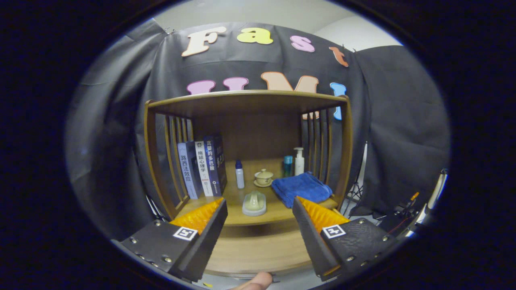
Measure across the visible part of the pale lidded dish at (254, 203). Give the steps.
Real size ≈ 7.2 cm
Edges: (242, 203), (266, 203)
Size in pixels = 266 - 242 = 24 px
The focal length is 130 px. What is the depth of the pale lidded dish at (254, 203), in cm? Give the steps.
Depth = focal length * real size / size in pixels = 130 * 7.2 / 24 = 39.0 cm
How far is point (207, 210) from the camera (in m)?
0.107
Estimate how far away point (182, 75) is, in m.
0.502
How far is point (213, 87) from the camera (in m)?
0.558
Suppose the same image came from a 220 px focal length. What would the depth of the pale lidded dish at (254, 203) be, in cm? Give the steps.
Depth = focal length * real size / size in pixels = 220 * 7.2 / 24 = 66.0 cm
